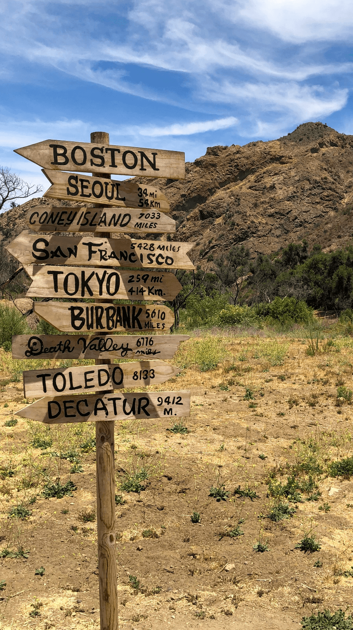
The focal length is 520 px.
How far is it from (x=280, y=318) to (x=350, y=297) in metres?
10.6

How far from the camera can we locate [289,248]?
5249cm

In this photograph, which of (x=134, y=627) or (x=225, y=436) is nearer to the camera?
(x=134, y=627)

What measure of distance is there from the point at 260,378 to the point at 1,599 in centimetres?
865

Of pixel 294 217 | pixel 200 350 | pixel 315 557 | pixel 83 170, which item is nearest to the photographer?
pixel 83 170

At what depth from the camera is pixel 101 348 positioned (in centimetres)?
315

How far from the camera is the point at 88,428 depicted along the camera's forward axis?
8423 millimetres

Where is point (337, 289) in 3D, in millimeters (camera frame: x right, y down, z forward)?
(11030, -1710, 35450)

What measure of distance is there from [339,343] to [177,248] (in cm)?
1449

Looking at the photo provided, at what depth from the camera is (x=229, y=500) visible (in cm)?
594

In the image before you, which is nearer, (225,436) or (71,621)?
(71,621)

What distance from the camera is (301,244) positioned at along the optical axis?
5459cm

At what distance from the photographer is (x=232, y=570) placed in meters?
4.64

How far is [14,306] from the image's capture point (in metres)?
23.7

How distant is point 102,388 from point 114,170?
4.38 feet

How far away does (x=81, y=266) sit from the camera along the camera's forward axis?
3284 millimetres

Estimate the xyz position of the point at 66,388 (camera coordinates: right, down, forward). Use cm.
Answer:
(-65, 43, 303)

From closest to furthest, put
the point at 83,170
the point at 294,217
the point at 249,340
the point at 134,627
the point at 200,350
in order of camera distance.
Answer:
1. the point at 83,170
2. the point at 134,627
3. the point at 200,350
4. the point at 249,340
5. the point at 294,217

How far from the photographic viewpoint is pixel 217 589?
14.3ft

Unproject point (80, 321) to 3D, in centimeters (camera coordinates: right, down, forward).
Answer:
(-57, 4, 307)

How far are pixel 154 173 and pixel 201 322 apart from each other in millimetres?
22537

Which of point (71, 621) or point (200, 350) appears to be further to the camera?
point (200, 350)

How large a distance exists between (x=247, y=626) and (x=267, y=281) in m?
43.3
